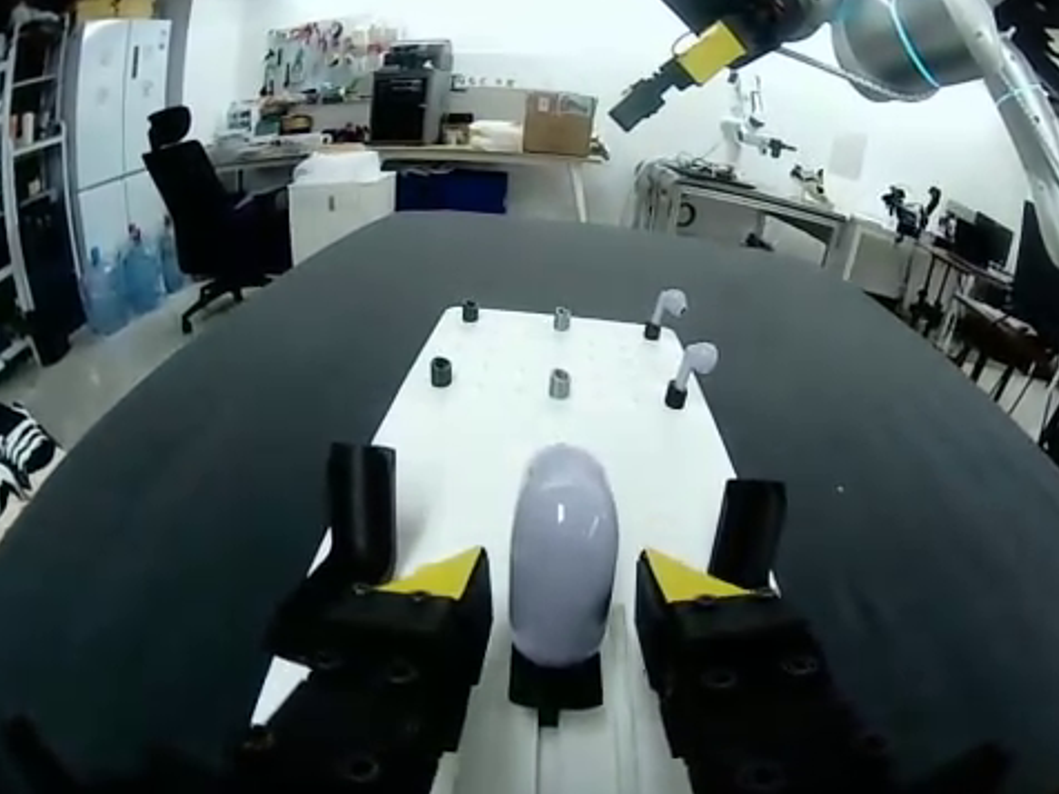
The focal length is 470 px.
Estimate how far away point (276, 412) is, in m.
0.207
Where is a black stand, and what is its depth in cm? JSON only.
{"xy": [559, 677], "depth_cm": 9.1}
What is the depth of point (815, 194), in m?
2.152
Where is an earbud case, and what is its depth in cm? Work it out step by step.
Location: (563, 539)
Opposite edges: (510, 554), (617, 554)
Size in pixels = 617 - 510 = 107 px
True size ≈ 2.2 cm
Depth = focal length · true size / size in pixels = 470 · 2.2 / 107 = 9.7 cm
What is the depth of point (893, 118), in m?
2.394
